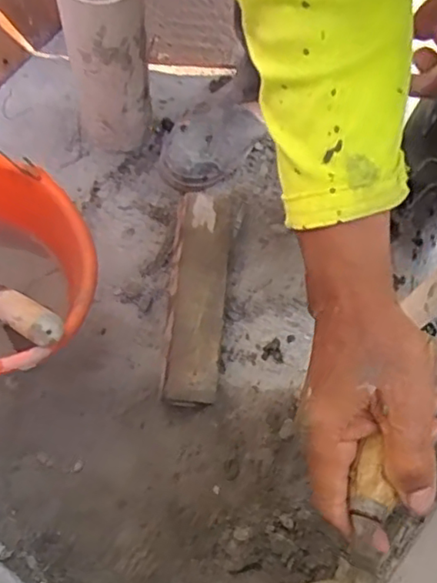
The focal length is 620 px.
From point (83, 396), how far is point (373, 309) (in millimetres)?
462

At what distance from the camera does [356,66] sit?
13.18 inches

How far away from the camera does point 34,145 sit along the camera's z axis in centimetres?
85.1

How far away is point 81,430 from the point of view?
2.263ft

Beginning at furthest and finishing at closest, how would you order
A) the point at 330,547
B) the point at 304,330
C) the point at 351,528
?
the point at 304,330, the point at 330,547, the point at 351,528

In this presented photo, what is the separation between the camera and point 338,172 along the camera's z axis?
0.339 metres

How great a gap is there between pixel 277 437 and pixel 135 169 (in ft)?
1.294

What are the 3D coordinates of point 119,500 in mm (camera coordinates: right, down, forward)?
(-113, 239, 669)

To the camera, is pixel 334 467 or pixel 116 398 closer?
pixel 334 467

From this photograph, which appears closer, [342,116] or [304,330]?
[342,116]

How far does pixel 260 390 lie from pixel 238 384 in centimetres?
2.8

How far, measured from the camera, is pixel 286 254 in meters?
0.802

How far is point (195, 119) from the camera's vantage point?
2.702 ft

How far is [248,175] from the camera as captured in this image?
850 millimetres

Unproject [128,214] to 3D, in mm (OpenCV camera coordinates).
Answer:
(-119, -96, 809)

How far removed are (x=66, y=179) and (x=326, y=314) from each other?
56.1 cm

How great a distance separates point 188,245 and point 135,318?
11.2 cm

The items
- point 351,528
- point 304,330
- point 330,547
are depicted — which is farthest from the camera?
point 304,330

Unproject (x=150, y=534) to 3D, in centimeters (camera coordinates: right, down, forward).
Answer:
(-7.7, 27.4, 65.9)

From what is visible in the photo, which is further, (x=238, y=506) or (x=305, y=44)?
(x=238, y=506)

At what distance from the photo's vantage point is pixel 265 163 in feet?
2.816

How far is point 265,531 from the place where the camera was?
0.674 m

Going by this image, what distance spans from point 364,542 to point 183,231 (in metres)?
0.495
